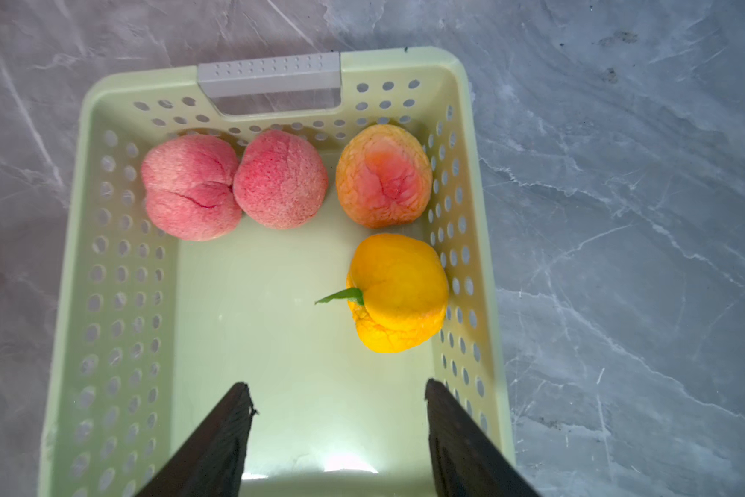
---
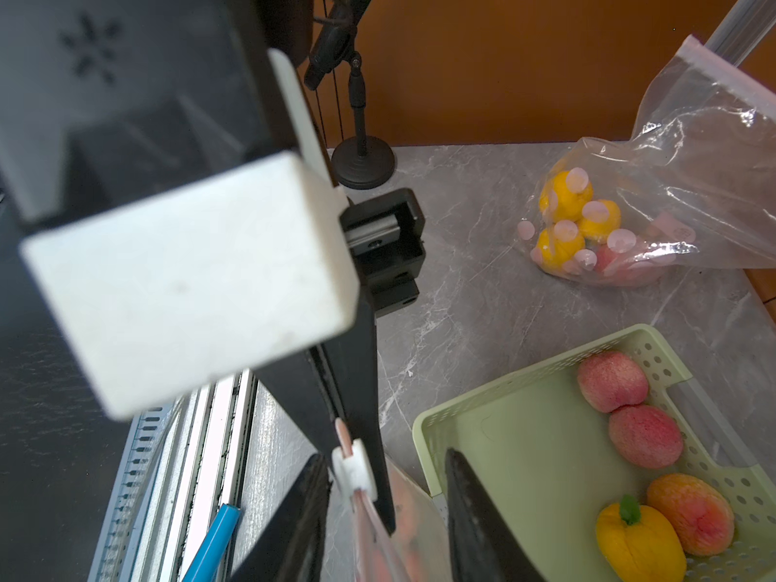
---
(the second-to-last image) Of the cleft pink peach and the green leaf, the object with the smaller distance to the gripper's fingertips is the green leaf.
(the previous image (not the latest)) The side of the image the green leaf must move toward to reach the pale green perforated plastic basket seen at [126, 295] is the left.
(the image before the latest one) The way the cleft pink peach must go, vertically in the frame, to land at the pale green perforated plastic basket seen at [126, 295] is down.
